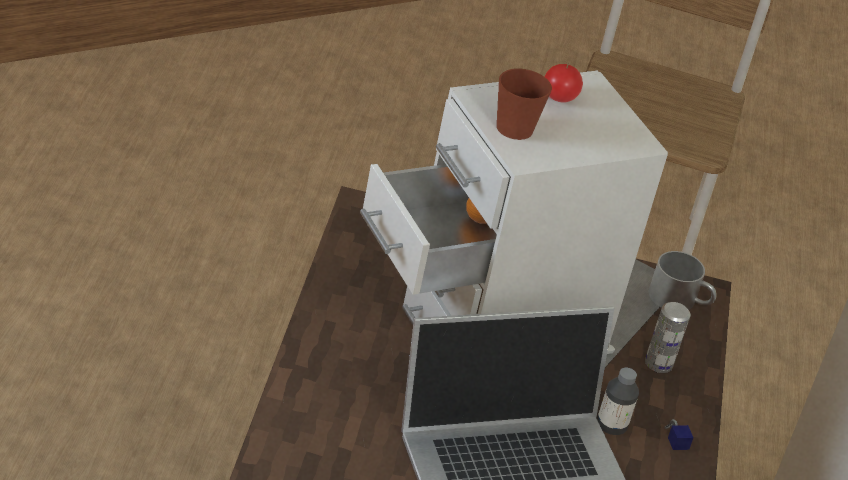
The depth of point column 147, row 84 minus the depth of point column 587, row 329 comes out to 2.3 m.
From the lens, the cup at column 521, row 102 is about 2.9 m away.
The block at column 680, row 437 sits 3.2 m from the camera.
The range from the camera to the laptop at column 509, row 396 is 3.1 m.
Looking through the camera, the can at column 667, row 337 is about 3.3 m away.
Straight-line distance, the cup at column 521, row 102 to the laptop at column 509, row 396: 0.5 m.
